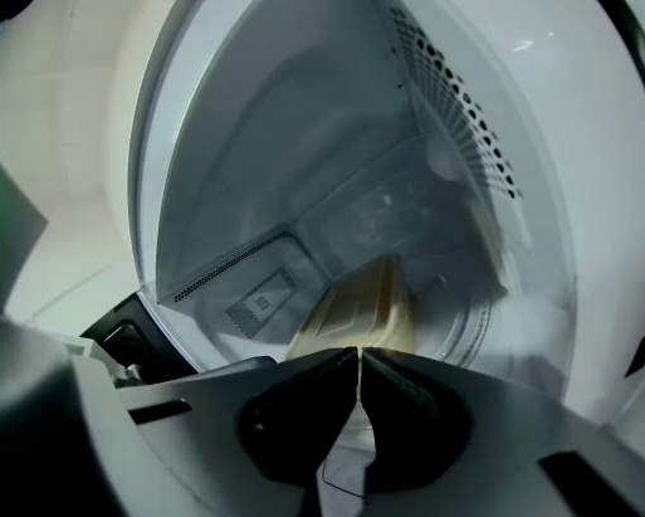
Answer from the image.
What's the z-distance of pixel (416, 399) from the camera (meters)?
About 0.057 meters.
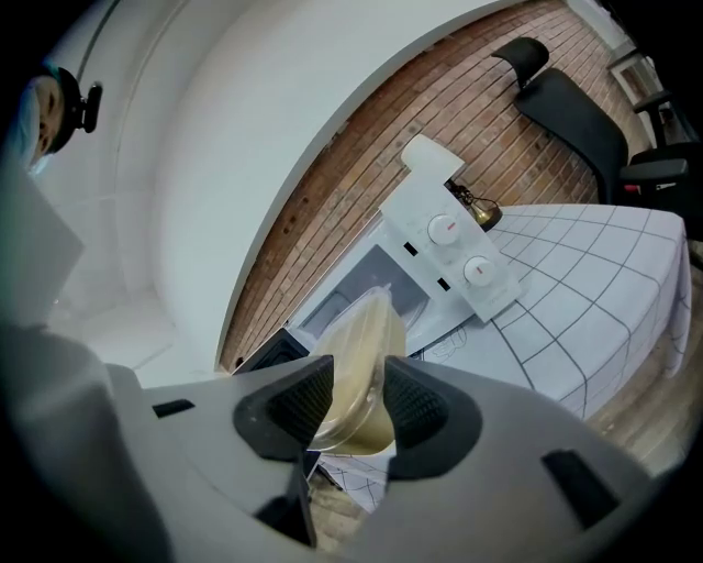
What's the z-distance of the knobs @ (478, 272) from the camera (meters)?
About 0.183 meters.
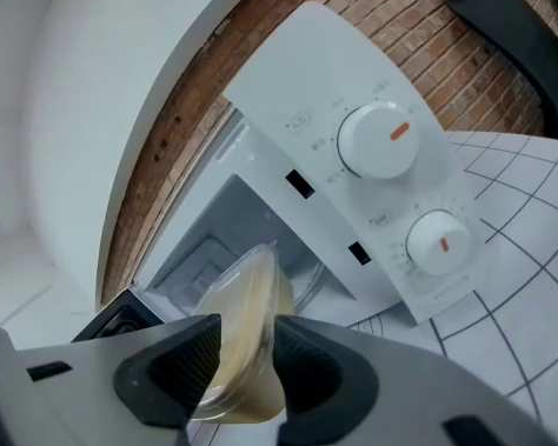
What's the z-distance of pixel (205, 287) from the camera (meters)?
About 0.385 meters.
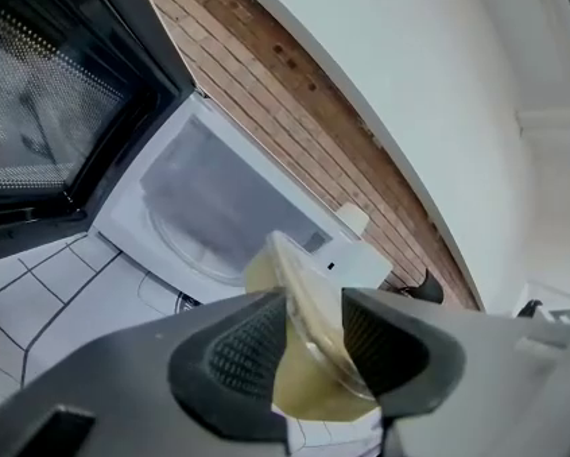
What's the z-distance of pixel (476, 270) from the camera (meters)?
About 1.186 meters.
